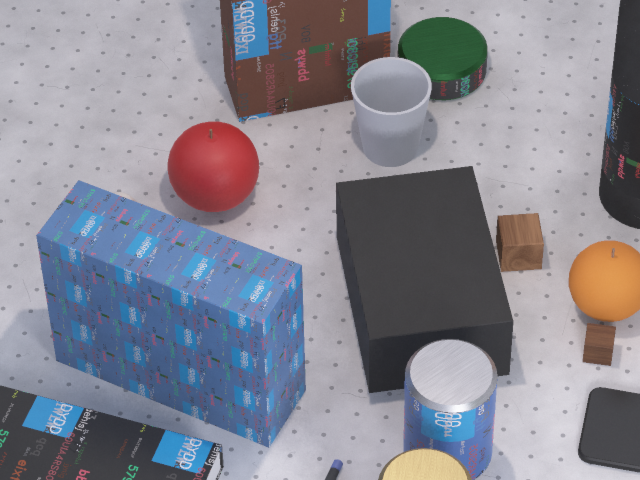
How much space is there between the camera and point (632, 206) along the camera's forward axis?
2.129 metres

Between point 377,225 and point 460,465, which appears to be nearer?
point 460,465

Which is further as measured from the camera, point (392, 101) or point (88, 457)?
point (392, 101)

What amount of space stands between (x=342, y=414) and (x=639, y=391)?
0.832 ft

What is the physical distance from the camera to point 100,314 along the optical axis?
197.2 centimetres

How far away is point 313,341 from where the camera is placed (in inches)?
81.49

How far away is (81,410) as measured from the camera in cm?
198.4

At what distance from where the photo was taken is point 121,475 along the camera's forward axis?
6.368 ft

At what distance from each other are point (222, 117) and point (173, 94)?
0.185 feet

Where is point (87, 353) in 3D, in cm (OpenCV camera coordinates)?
(-19.7, 9.6, 202.6)

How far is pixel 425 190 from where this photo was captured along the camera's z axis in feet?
6.831

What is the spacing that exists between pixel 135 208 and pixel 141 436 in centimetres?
18.8

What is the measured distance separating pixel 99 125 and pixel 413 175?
0.329 meters

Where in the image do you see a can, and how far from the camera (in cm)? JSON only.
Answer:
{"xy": [451, 402], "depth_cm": 188.8}

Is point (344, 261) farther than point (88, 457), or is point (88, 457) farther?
point (344, 261)

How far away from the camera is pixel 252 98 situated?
7.290ft

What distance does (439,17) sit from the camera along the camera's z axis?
7.479 ft

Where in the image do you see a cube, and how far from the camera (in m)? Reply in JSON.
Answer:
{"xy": [519, 242], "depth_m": 2.092}

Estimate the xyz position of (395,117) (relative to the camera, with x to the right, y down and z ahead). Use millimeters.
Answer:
(68, -110, 2136)
